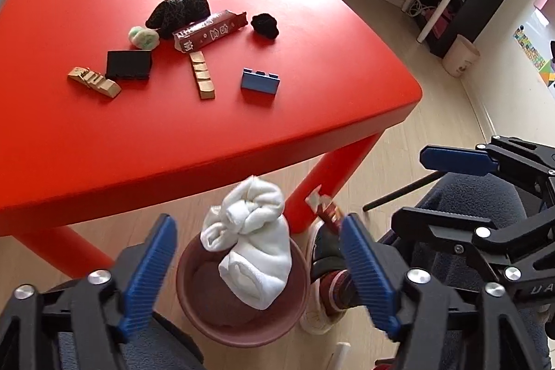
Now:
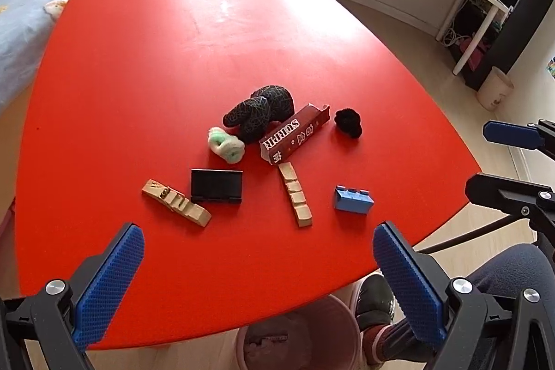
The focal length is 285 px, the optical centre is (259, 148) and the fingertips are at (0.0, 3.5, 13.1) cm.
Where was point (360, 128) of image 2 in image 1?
[277, 30]
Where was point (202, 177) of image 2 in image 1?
[115, 57]
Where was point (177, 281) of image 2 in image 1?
[82, 141]
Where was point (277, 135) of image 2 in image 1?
[190, 29]
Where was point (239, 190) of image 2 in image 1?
[148, 68]
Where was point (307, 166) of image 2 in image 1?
[219, 55]
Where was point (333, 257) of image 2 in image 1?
[234, 125]
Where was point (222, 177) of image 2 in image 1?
[132, 55]
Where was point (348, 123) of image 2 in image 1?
[262, 24]
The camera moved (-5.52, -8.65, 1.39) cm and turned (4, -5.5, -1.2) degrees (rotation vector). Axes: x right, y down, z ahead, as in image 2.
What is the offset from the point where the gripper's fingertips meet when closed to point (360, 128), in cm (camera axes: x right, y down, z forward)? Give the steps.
Same point in image 1: (277, 30)
Lens distortion: too large to triangulate
Depth by eye ≈ 28.2 cm
Right of the camera ≈ 10.6 cm
Down from the camera ≈ -2.1 cm
From the fingertips = (right, down, depth) − fingertips = (10.6, -2.1, 28.2) − (0.0, 3.5, 13.1) = (10.6, -5.6, 15.1) cm
Would closing now pinch that exact spot? no
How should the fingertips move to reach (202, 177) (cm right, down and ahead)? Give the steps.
Same point in image 1: (115, 57)
Lens distortion: too large to triangulate
Depth by eye ≈ 21.3 cm
Right of the camera = (x − centre x) × depth / focal length = (202 − 259) × 21.3 / 285 = -4.3 cm
Down from the camera = (y − centre y) × depth / focal length = (177 − 148) × 21.3 / 285 = 2.2 cm
From the fingertips = (right, down, depth) − fingertips = (-4.3, 2.2, 21.3) − (0.0, 3.5, 13.1) = (-4.3, -1.3, 8.2) cm
Would closing now pinch that exact spot? no
